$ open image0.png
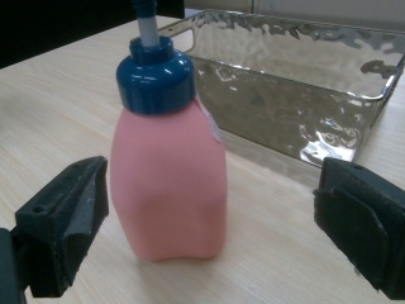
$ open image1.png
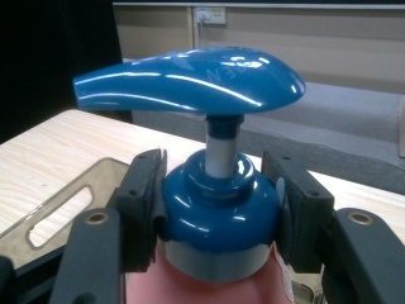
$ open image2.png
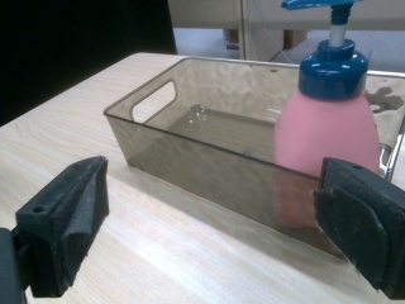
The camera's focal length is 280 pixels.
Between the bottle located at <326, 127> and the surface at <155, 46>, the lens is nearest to the bottle located at <326, 127>.
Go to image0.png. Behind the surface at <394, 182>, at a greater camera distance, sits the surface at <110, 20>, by 946 millimeters.
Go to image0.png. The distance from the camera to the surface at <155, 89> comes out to 121 millimeters.
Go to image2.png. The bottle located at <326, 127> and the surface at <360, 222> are 102 millimeters apart.
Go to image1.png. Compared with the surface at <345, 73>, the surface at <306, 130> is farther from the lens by 305 millimeters.
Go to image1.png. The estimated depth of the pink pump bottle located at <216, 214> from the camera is 68 millimeters.
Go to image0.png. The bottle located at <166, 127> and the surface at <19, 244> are 81 millimeters apart.
